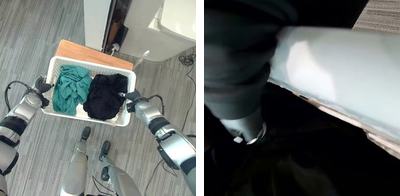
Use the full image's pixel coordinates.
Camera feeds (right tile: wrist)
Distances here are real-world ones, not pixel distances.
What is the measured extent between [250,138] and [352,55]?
3.66 inches

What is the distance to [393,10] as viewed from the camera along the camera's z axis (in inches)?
21.66

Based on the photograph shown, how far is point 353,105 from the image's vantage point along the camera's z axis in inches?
2.59

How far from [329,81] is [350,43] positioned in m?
0.02

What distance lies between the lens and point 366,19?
596 millimetres

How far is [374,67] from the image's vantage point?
2.06 inches

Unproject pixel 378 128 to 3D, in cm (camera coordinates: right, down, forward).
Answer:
(3.8, 1.5, 6.6)

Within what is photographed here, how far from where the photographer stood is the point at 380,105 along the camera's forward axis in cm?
5.9

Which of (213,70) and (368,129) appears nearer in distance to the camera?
(213,70)

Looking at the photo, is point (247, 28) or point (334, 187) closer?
point (247, 28)

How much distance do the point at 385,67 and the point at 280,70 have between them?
0.06m

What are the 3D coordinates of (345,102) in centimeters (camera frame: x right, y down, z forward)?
(2.2, 0.2, 6.8)

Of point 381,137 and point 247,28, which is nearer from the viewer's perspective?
point 247,28

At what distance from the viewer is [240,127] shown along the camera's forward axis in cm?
8.9

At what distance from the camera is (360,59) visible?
5.5 centimetres

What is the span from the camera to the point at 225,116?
0.07 metres
